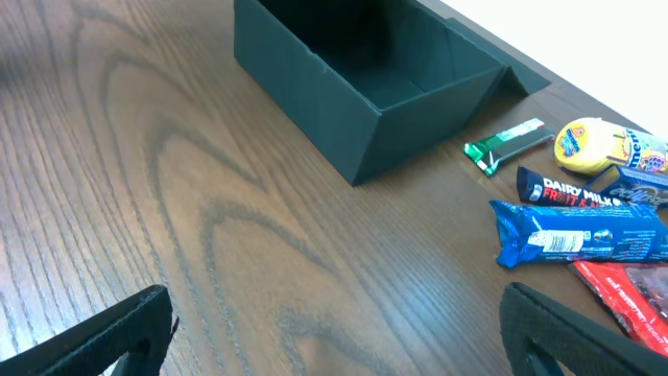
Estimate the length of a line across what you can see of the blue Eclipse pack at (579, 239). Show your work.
Physical size ≈ 4.1 cm
Endpoints: (579, 207), (579, 259)
Size in pixels = 259 - 207 = 52 px
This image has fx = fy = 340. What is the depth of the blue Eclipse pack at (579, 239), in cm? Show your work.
Distance from the camera = focal length · physical size / size in pixels = 340 · 4.1 / 52 = 26.8 cm
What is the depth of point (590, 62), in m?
0.50
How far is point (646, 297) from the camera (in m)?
0.24
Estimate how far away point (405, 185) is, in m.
0.30
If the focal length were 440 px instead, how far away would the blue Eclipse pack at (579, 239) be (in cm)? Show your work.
Distance from the camera = focal length · physical size / size in pixels = 440 · 4.1 / 52 = 34.7 cm
